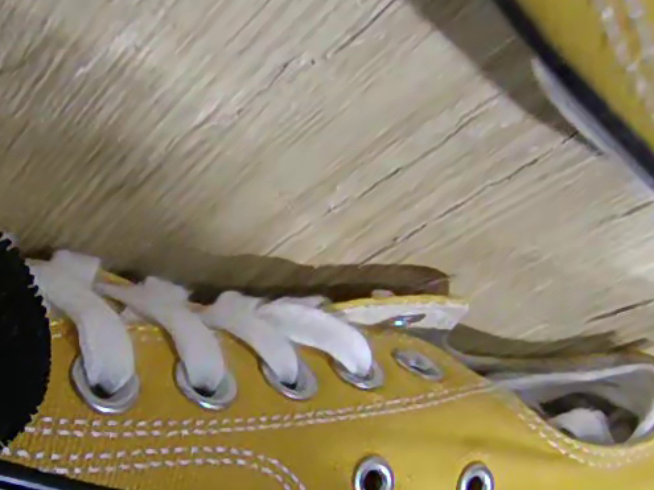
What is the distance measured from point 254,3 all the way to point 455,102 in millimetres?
36

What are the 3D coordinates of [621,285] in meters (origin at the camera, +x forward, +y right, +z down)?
(0.170, 0.063, 0.010)

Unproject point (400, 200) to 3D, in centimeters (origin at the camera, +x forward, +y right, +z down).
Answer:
(13.9, 1.3, -0.8)

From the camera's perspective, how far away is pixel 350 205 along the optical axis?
0.139 metres

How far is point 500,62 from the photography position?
11.3 centimetres

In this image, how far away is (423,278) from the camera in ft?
0.524

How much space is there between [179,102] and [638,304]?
12.0 cm

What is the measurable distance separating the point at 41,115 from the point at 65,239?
0.032 metres

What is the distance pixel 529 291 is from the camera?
17.0cm

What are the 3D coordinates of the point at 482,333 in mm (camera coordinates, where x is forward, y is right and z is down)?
(184, 37, 22)

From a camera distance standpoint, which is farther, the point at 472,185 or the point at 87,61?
the point at 472,185

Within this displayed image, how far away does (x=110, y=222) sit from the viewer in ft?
0.439

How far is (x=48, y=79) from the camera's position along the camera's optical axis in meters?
0.105

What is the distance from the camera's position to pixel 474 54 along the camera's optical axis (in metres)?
0.112

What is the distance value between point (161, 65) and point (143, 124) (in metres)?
0.013

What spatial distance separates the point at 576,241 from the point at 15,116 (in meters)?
0.108

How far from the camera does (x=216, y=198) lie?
0.436ft

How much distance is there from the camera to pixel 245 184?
13.0 cm
